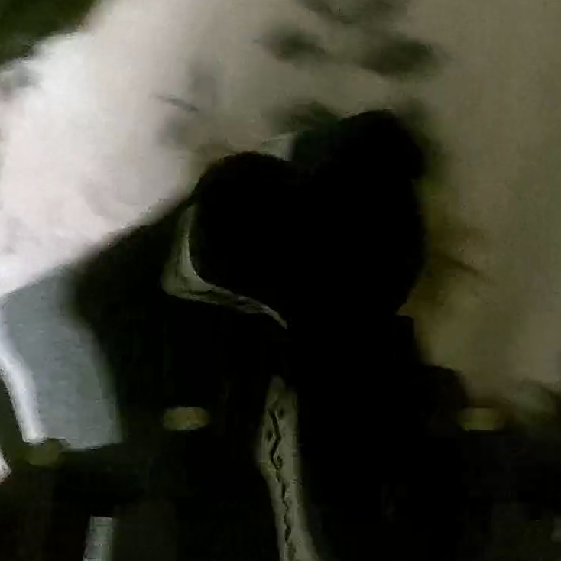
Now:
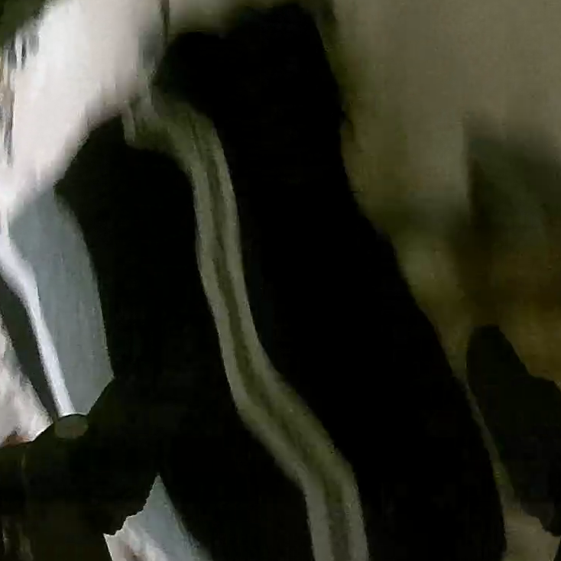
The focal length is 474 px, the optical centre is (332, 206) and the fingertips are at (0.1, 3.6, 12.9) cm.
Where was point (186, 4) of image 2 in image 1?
[235, 77]
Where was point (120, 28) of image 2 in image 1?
[144, 87]
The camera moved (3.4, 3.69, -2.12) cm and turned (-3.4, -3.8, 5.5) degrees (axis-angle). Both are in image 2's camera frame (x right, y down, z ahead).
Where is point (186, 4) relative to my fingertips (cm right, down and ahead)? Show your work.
In image 1: (235, 77)
Lens distortion: too large to triangulate
Depth by eye ≈ 19.5 cm
Right of the camera ≈ -6.7 cm
Down from the camera ≈ -9.2 cm
From the fingertips = (right, down, depth) − fingertips = (-6.7, -9.2, 19.5) − (0.1, 3.6, 12.9) = (-6.8, -12.8, 6.6) cm
Between the fingers? no
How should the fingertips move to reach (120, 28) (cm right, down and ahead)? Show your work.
In image 1: (144, 87)
Lens distortion: too large to triangulate
Depth by eye ≈ 23.0 cm
Right of the camera ≈ -11.8 cm
Down from the camera ≈ -9.8 cm
From the fingertips = (right, down, depth) − fingertips = (-11.8, -9.8, 23.0) − (0.1, 3.6, 12.9) = (-11.9, -13.4, 10.1) cm
Between the fingers? no
